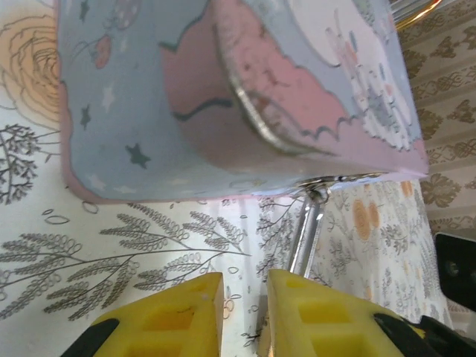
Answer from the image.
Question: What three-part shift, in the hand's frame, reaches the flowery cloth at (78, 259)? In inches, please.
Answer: Left 2.0 inches, up 0.4 inches and back 0.0 inches.

